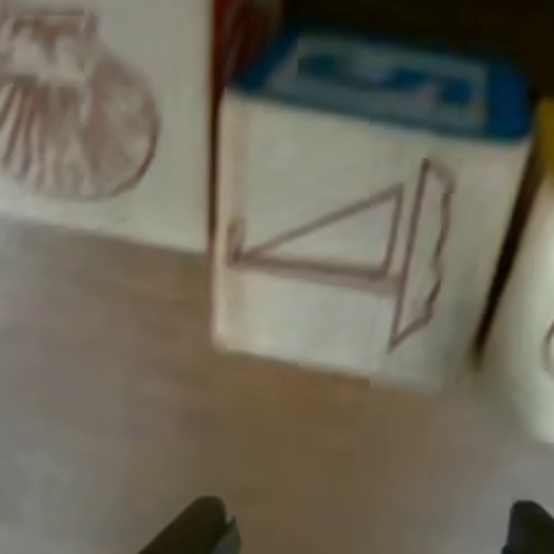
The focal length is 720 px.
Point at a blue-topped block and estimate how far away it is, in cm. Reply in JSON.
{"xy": [337, 72], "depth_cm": 7.8}
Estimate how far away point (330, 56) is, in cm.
8.2
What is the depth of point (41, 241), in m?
0.117
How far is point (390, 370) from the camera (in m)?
0.081
